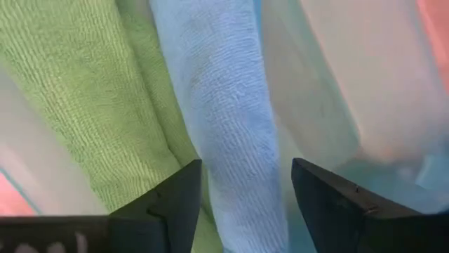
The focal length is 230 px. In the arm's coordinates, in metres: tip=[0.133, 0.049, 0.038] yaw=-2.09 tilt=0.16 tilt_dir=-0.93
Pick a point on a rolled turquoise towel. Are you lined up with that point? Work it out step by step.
Rolled turquoise towel: at (225, 105)
Spot straight below the gripper: (244, 162)
Offset right in the image: about -0.010 m
Offset up in the image: about 0.028 m
Image right, in the arm's axes = (cos(yaw), sin(yaw)) = (cos(-2.09), sin(-2.09)) = (-0.496, -0.868)
Image up, in the arm's axes = (-sin(yaw), cos(yaw)) = (0.868, -0.496)
Move = offset right * image right + offset up * image up = -0.010 * (-0.496, -0.868) + 0.028 * (0.868, -0.496) = (0.029, -0.005) m
Target = tip + move = (0.133, 0.049) + (0.029, -0.005) = (0.162, 0.044) m
Distance to move = sqrt(0.029^2 + (-0.005)^2) = 0.029 m
Lined up (within 0.02 m)? 0.029 >= 0.02, so no
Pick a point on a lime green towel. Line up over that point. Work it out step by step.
Lime green towel: at (77, 91)
Spot straight below the gripper: (244, 162)
Offset right in the image: about -0.087 m
Offset up in the image: about 0.035 m
Image right, in the arm's axes = (cos(yaw), sin(yaw)) = (cos(-2.09), sin(-2.09)) = (-0.496, -0.868)
Image up, in the arm's axes = (-sin(yaw), cos(yaw)) = (0.868, -0.496)
Move = offset right * image right + offset up * image up = -0.087 * (-0.496, -0.868) + 0.035 * (0.868, -0.496) = (0.074, 0.058) m
Target = tip + move = (0.133, 0.049) + (0.074, 0.058) = (0.207, 0.107) m
Distance to move = sqrt(0.074^2 + 0.058^2) = 0.094 m
Lined up already (within 0.02 m)? 0.094 >= 0.02, so no
